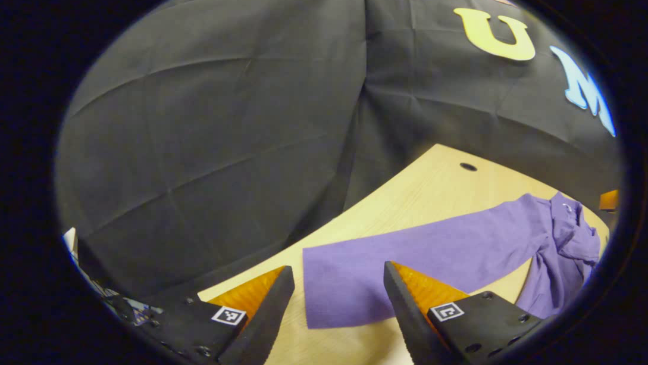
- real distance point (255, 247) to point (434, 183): 76.2 cm
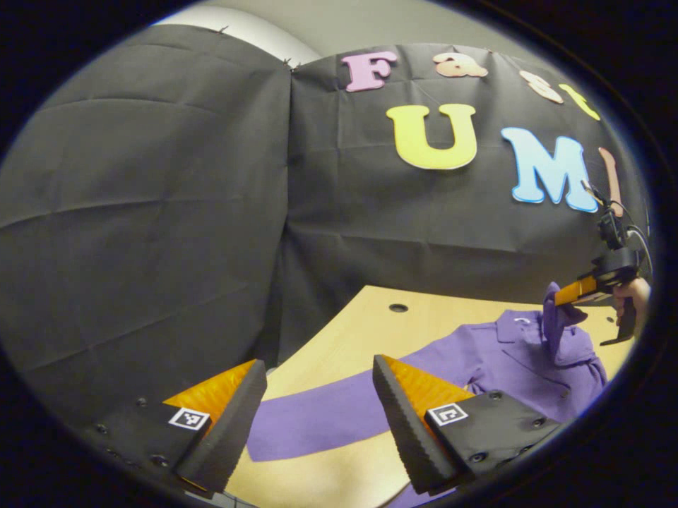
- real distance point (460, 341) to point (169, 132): 106.4 cm
